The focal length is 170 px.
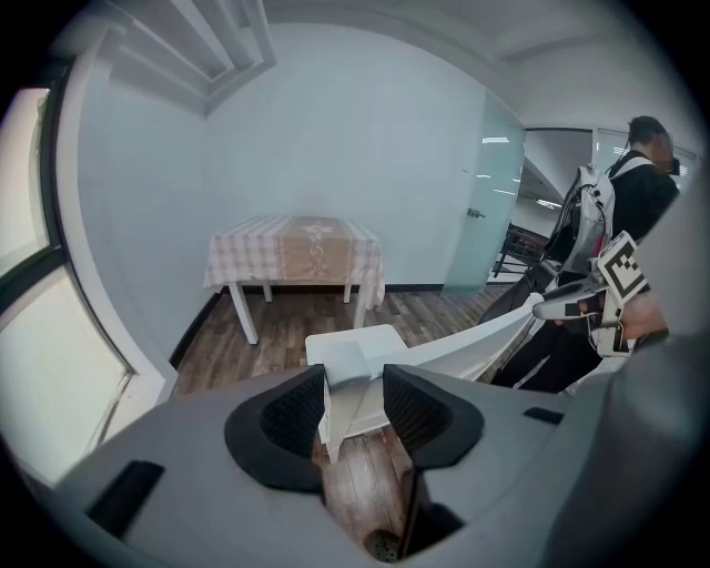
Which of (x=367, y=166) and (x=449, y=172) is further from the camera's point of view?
(x=449, y=172)

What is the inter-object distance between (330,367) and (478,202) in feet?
6.861

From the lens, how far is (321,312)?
1417 mm

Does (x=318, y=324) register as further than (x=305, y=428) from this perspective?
Yes

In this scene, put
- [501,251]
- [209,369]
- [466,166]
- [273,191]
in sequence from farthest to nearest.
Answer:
[501,251]
[466,166]
[273,191]
[209,369]

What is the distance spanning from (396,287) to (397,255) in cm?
38.3

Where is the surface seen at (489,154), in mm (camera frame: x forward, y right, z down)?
(1234, 1426, -1361)

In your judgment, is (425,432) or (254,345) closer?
(425,432)

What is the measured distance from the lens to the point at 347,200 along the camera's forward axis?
1285 mm

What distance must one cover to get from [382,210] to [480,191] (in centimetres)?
114.0

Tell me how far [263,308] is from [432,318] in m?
1.545

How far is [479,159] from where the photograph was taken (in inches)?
49.24

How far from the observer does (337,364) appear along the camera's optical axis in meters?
0.108

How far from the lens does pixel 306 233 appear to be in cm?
74.9

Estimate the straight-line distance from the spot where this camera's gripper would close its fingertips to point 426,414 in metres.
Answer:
0.052

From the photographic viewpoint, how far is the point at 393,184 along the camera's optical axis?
1298 mm

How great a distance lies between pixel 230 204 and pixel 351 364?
5.056 feet

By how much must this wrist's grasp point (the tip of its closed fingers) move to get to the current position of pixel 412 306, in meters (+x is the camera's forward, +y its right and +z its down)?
(1.540, 0.569, 0.193)

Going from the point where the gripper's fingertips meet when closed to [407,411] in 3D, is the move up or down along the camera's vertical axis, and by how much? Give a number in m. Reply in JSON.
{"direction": "down", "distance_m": 0.022}

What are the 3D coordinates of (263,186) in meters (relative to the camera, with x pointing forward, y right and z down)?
(1.090, -0.702, -0.733)

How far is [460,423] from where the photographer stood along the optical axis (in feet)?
0.150

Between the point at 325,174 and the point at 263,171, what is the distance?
0.477 m

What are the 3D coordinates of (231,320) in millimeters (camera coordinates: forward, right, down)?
(1160, -1001, 303)

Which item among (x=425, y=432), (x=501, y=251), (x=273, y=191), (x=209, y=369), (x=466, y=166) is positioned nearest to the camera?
(x=425, y=432)

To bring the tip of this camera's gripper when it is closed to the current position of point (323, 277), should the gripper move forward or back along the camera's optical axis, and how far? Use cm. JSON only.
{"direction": "forward", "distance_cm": 71.4}

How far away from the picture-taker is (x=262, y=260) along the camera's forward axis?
2.367 feet

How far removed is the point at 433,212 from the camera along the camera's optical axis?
1.496m
